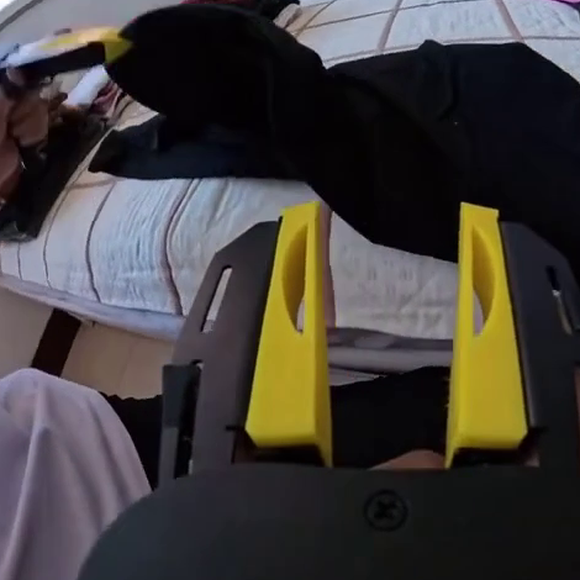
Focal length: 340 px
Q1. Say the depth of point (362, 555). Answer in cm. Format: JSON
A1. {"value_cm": 4.3}

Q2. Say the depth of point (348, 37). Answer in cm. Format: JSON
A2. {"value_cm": 48.8}

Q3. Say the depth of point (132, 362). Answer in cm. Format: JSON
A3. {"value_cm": 128.9}

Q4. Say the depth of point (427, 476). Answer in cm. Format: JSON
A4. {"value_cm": 4.8}

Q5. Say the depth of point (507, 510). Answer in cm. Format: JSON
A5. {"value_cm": 4.0}

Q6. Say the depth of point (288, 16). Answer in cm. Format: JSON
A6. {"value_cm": 63.3}

